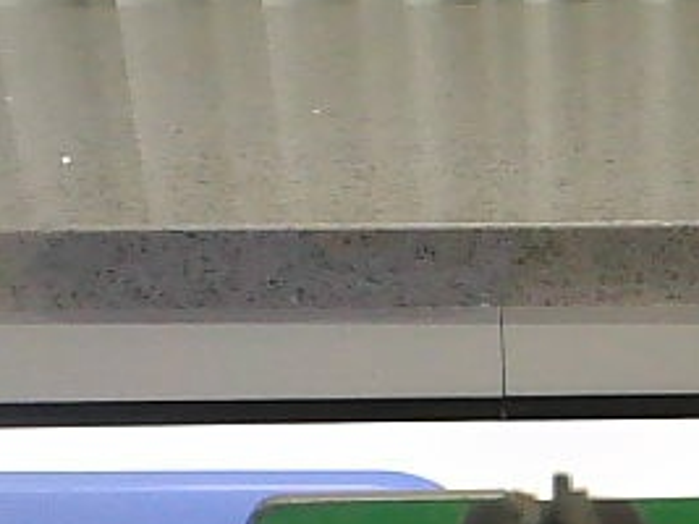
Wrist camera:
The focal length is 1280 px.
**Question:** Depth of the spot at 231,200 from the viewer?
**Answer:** The spot at 231,200 lies at roughly 62.4 centimetres from the camera.

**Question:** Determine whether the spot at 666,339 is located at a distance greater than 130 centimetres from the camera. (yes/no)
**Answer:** No.

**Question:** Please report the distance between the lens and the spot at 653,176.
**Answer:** From where the picture was taken, the spot at 653,176 is about 61.4 centimetres away.

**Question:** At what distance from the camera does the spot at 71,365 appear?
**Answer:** The camera sees the spot at 71,365 at a depth of 62.7 centimetres.

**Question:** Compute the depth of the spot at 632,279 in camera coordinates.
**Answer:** The spot at 632,279 has a depth from the camera of 56.2 centimetres.

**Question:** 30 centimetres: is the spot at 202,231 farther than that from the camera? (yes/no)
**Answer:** Yes.

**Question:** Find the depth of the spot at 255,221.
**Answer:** The spot at 255,221 appears at a camera distance of 59.1 centimetres.

